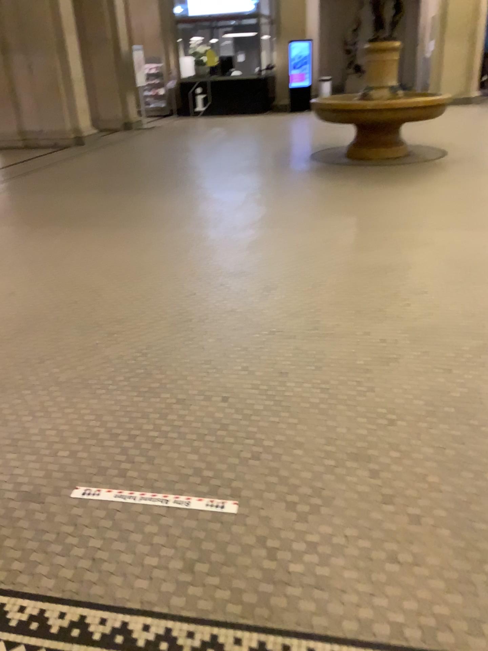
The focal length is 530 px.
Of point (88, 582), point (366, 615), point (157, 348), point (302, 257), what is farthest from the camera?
point (302, 257)

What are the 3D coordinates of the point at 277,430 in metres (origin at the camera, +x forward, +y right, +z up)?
(2.16, 0.14, -0.45)

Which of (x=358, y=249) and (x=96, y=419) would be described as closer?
(x=96, y=419)

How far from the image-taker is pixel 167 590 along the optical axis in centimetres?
152

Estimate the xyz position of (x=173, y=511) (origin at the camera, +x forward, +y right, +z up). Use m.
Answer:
(1.78, -0.23, -0.64)

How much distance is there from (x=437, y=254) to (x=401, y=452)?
7.62ft

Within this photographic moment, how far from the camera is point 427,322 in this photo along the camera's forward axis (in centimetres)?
293

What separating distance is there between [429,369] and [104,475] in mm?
1522

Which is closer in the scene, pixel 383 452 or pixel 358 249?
pixel 383 452

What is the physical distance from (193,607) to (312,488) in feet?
1.90

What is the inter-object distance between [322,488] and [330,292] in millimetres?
1741

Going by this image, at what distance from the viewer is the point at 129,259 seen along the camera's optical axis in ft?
13.6

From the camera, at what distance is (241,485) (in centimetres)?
188

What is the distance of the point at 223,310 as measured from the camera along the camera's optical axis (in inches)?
127

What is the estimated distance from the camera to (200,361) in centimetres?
269

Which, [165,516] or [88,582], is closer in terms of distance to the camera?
[88,582]

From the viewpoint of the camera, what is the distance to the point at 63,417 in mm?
2305

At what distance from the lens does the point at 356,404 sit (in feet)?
7.51

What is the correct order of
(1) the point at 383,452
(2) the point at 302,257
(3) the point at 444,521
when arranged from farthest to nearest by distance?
(2) the point at 302,257 > (1) the point at 383,452 > (3) the point at 444,521

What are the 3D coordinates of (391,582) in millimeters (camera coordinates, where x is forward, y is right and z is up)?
(1506, 418, -743)

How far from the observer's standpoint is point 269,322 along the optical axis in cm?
304

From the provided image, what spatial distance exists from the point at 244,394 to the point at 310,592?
1024 mm

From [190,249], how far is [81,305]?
3.83ft
